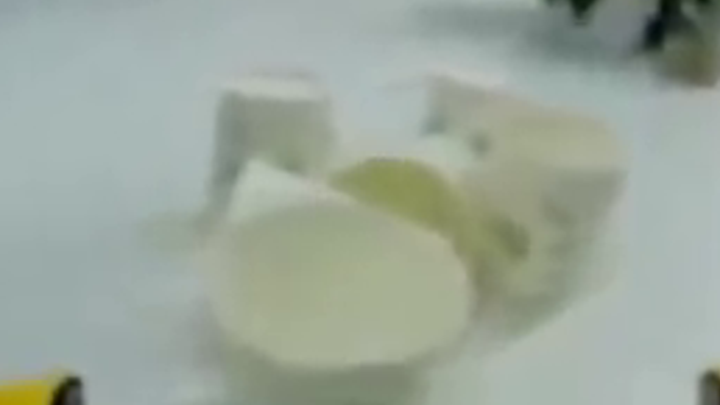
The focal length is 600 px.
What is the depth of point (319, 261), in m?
0.17
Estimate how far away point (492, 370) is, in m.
0.23
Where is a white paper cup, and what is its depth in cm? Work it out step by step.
Location: (274, 118)
Edge pixels: (216, 145), (333, 145)
Apparent span = 333 - 216 = 117 px
Actual span ≈ 5.5 cm
Depth = focal length · actual span / apparent span = 600 · 5.5 / 117 = 28.2 cm
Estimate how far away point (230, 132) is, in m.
0.27
